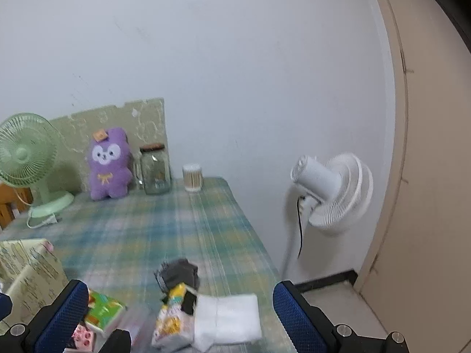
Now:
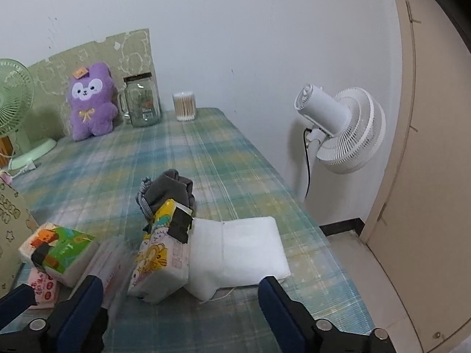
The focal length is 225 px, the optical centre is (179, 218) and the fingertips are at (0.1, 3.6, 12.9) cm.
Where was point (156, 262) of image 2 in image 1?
[173, 328]
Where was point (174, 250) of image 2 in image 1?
[185, 321]
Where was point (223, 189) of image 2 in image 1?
[221, 268]
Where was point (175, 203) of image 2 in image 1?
[185, 286]
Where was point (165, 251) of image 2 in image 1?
[179, 321]
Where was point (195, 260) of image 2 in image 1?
[197, 325]
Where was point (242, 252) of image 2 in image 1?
[230, 320]
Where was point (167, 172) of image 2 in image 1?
[180, 260]
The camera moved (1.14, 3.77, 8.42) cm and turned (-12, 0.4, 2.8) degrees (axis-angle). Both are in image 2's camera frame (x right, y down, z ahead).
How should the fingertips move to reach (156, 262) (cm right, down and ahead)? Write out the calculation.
Match in image 1: (173, 328)
Lens distortion: significant, but it mostly cancels in the depth
With the camera's turn undone = (173, 328) rotated by (12, -0.4, -2.8) degrees = (176, 275)
Shift in x = 176 - 156 = 20 px
Pixels from centre = 176 - 179 = -3 px
Depth = (focal length * move right - pixels from centre * move ahead) / shift = (225 * 1.14 - (-3) * 8.42) / 20 = (256.5 - (-25.26)) / 20 = 281.76 / 20 = 14.1 cm
Right of the camera = (x - centre x) * depth / focal length = (156 - 179) * 14.1 / 225 = -1.4 cm
Down from the camera = (y - centre y) * depth / focal length = (262 - 218) * 14.1 / 225 = 2.8 cm
Offset = (right, down, depth) - fingertips = (-1.4, 2.8, 14.1) - (0.1, 3.6, 12.9) = (-1.5, -0.8, 1.2) cm
Is that point where the fingertips would close? maybe
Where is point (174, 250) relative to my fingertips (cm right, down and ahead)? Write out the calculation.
Match in image 1: (185, 321)
Lens distortion: too large to triangulate
Depth: about 15.1 cm
Right of the camera = (x - centre x) * depth / focal length = (174 - 179) * 15.1 / 225 = -0.3 cm
Down from the camera = (y - centre y) * depth / focal length = (250 - 218) * 15.1 / 225 = 2.1 cm
Offset = (right, down, depth) - fingertips = (-0.3, 2.1, 15.1) - (0.1, 3.6, 12.9) = (-0.4, -1.5, 2.2) cm
Is that point where the fingertips would close? no
